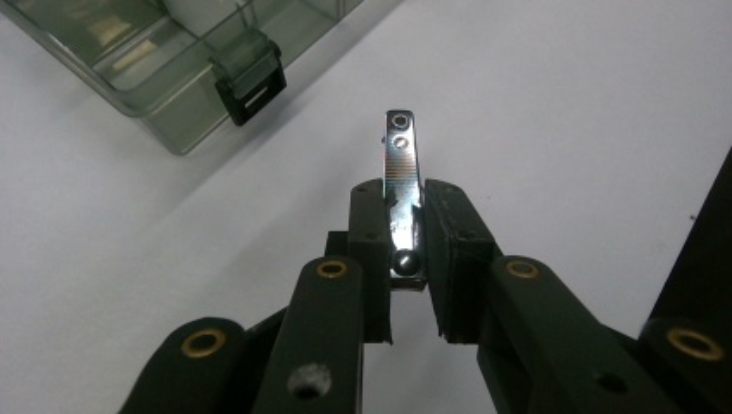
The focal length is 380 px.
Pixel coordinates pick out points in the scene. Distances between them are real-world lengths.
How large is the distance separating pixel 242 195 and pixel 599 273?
136 mm

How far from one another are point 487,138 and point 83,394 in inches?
6.66

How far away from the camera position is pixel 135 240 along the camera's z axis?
13.5 cm

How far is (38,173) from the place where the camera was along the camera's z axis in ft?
0.470

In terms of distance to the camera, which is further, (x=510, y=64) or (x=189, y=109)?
(x=510, y=64)

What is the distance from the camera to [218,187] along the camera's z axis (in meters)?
0.144

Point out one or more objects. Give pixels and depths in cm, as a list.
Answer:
- shiny metal nail clipper [401, 185]: 10.5 cm
- black latch [251, 81]: 13.4 cm
- box [163, 69]: 11.1 cm

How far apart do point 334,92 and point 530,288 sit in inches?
4.83

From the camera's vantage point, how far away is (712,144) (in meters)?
0.160

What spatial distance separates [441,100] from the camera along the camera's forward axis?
6.39 inches

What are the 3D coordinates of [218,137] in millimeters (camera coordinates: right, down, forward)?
(-60, -28, 151)

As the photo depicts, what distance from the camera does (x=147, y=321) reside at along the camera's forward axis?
0.410 ft

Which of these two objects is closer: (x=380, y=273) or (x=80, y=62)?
(x=380, y=273)

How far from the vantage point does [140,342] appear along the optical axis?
12.3cm

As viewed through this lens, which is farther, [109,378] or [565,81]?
[565,81]

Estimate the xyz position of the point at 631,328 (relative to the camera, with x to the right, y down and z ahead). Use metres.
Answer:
(0.093, 0.043, 0.131)

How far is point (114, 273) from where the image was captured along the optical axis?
13.0cm

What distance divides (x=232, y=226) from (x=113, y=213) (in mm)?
45
